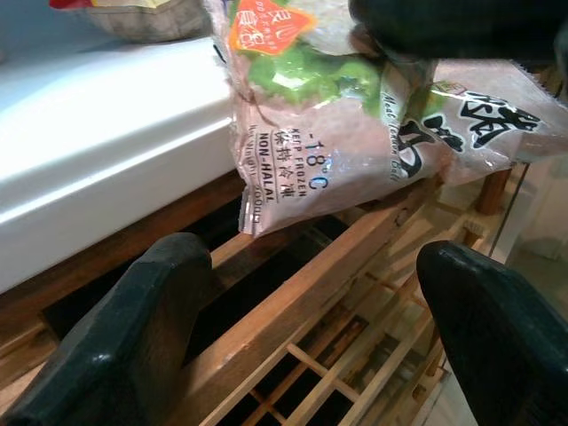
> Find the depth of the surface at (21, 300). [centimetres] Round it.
12 cm
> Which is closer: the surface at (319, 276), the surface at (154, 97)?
the surface at (319, 276)
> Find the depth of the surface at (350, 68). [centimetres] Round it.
11 cm
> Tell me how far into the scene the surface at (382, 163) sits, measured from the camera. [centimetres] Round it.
11 cm
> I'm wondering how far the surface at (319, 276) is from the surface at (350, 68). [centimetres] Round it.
7 cm
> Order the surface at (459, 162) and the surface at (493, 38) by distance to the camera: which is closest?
the surface at (493, 38)
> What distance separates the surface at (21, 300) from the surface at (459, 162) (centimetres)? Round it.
16 cm
